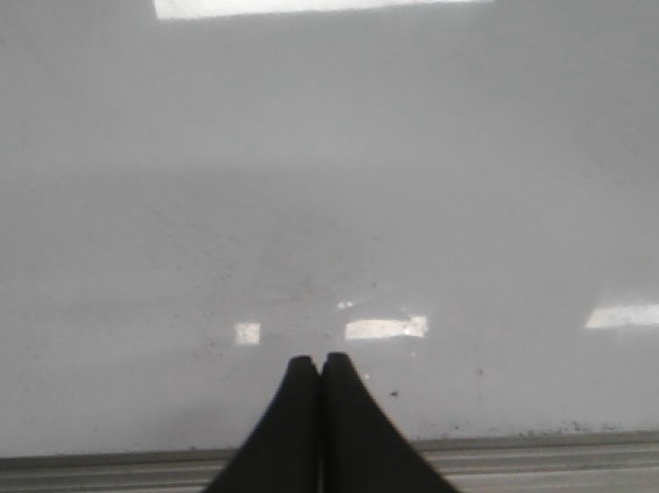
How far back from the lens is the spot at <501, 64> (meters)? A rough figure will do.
About 0.16 meters.
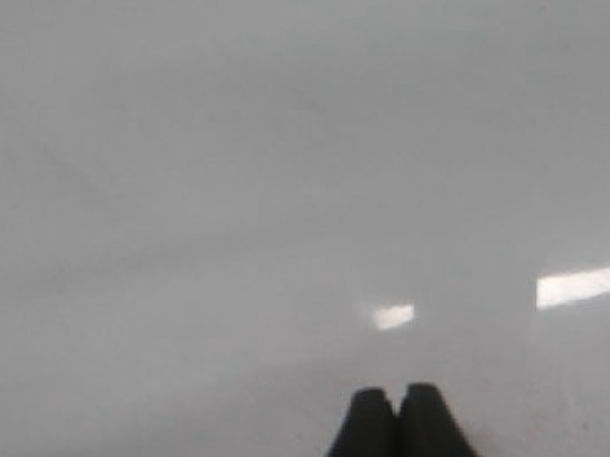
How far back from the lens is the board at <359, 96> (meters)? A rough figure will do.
About 0.16 meters.
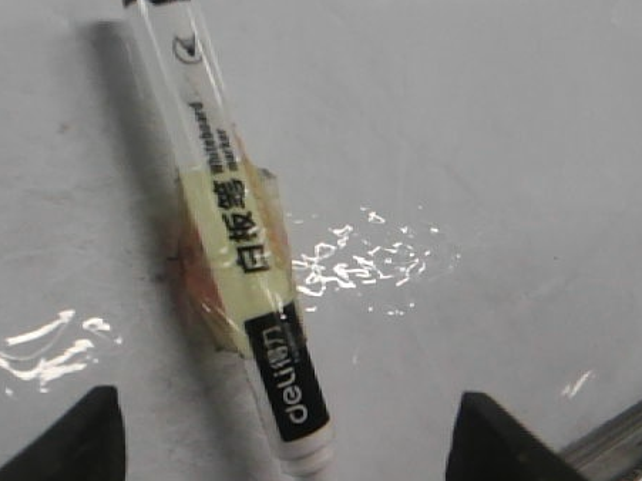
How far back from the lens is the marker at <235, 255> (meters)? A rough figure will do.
About 0.14 meters.
